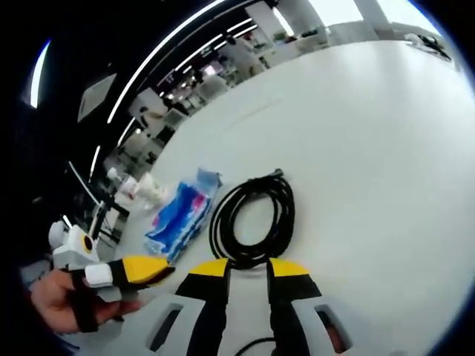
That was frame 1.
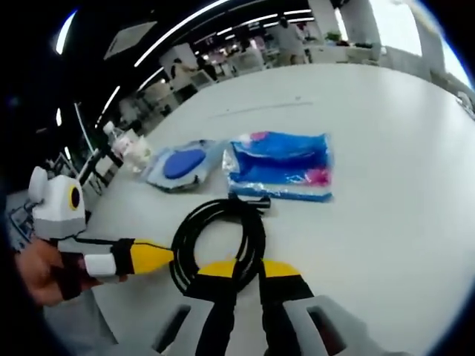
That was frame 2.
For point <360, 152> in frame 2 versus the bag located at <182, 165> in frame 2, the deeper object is the bag located at <182, 165> in frame 2.
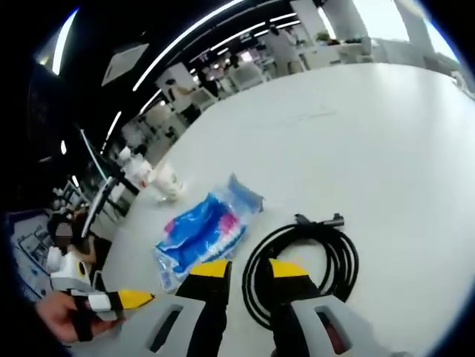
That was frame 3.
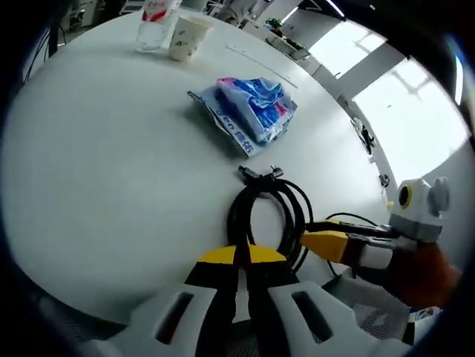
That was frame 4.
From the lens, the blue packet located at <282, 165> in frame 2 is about 18 cm away.
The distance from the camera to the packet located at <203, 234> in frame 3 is 21 cm.
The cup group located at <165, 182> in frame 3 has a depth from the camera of 31 cm.
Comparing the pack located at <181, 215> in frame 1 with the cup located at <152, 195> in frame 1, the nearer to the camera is the pack.
